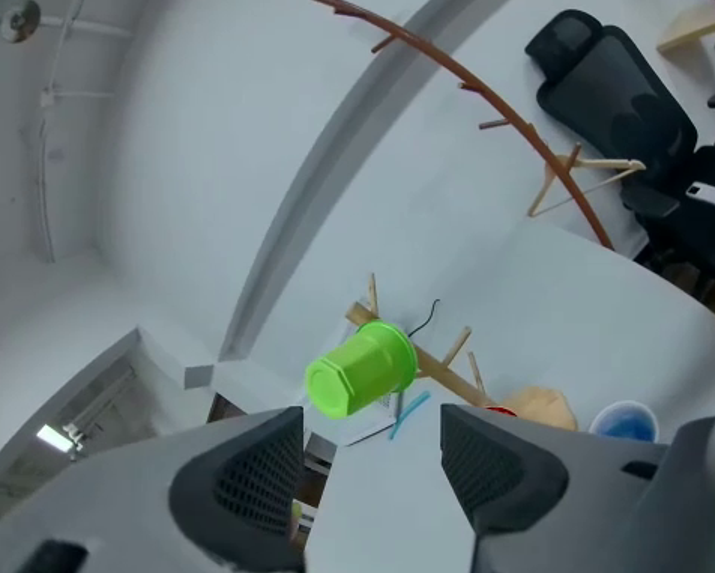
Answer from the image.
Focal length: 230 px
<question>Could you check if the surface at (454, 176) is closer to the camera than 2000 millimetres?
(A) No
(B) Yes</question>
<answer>B</answer>
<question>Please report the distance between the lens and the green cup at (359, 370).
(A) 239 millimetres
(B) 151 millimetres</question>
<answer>B</answer>
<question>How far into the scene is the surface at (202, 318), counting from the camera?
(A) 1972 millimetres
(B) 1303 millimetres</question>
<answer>B</answer>
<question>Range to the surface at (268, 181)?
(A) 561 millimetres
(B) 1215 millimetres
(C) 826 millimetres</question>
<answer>C</answer>
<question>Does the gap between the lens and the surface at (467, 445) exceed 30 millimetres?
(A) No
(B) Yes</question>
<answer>B</answer>
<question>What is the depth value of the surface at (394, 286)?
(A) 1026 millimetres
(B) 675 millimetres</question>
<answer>A</answer>
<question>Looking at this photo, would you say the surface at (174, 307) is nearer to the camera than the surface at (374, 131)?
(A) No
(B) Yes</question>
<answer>A</answer>
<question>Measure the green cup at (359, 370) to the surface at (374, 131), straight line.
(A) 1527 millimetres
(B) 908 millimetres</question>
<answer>B</answer>
